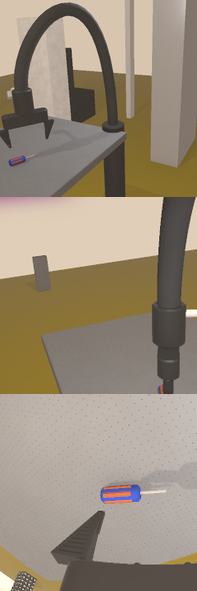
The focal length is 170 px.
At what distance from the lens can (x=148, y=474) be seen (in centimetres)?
19.8

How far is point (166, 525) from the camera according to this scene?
24.3 cm

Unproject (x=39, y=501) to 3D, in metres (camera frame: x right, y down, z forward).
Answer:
(-0.101, 0.016, 0.279)

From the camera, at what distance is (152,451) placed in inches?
7.02

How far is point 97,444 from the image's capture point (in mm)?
192

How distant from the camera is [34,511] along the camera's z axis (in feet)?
0.983

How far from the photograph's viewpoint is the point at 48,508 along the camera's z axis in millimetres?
283

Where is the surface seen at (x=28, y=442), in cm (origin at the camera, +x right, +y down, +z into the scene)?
(-9.9, -6.4, 21.5)

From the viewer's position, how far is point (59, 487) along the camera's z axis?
0.813ft

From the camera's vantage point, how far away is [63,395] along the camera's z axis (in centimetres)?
16.7

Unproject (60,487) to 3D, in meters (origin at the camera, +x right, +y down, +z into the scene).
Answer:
(-0.057, -0.006, 0.247)

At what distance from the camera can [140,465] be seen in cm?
19.3
